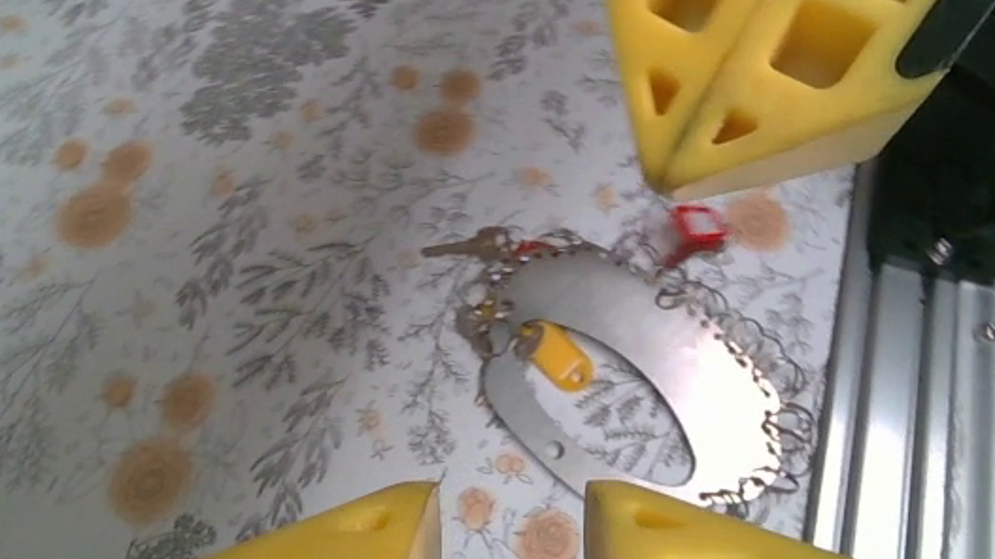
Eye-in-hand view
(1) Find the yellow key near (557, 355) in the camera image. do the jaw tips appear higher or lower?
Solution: lower
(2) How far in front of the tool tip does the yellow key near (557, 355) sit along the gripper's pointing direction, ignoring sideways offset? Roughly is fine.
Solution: approximately 0.26 m
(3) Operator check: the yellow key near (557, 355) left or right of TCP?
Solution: right
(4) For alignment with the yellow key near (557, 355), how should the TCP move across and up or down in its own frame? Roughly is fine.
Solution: right by 0.03 m; down by 0.15 m
